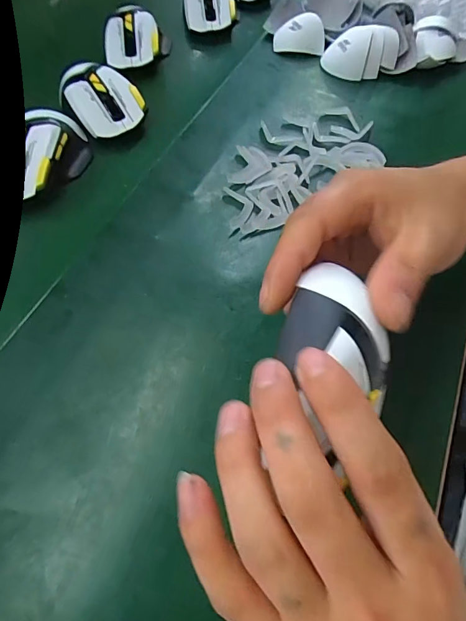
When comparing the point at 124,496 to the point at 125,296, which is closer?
the point at 124,496

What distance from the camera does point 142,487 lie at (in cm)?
24.4

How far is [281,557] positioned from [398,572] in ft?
0.136

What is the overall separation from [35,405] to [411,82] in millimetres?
506

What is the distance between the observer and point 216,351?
11.40 inches

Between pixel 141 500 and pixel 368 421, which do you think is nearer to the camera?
pixel 368 421

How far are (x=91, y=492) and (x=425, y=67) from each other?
0.540m

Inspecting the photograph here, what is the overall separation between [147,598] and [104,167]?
33.9 centimetres

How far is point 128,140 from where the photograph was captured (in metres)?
0.408

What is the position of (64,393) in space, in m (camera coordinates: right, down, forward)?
(-0.110, 0.054, 0.268)

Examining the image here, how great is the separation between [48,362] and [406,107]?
1.478ft

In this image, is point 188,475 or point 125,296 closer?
point 188,475

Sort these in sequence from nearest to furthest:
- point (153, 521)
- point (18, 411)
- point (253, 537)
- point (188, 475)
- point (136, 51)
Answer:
point (253, 537) → point (188, 475) → point (153, 521) → point (18, 411) → point (136, 51)

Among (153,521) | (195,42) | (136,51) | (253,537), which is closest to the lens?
(253,537)

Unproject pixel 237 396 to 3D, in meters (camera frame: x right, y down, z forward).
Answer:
(0.003, 0.058, 0.276)

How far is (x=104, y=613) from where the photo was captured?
0.212 m

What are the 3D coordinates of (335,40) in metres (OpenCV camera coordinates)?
(0.118, -0.309, 0.468)

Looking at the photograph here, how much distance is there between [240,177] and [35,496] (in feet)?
0.960

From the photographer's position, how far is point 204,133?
0.407 m

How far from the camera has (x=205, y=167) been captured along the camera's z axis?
1.248 feet

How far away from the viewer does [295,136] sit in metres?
0.404

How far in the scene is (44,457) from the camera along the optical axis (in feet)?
0.812

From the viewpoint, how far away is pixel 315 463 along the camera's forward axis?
0.454 ft
